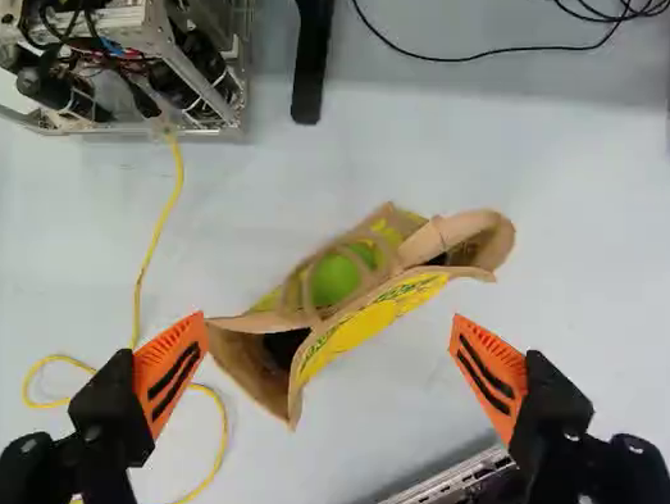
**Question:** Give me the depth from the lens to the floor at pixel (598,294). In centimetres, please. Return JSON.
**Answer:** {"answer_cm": 68.8}

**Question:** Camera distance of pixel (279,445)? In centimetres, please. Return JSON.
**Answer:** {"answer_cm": 72.3}

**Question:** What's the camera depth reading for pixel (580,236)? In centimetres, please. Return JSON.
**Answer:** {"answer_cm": 69.2}

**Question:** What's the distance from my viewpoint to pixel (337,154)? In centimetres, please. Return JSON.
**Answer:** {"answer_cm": 72.6}

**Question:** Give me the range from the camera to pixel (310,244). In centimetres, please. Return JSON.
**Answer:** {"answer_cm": 72.8}

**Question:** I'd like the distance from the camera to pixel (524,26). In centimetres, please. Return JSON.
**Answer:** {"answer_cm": 70.5}

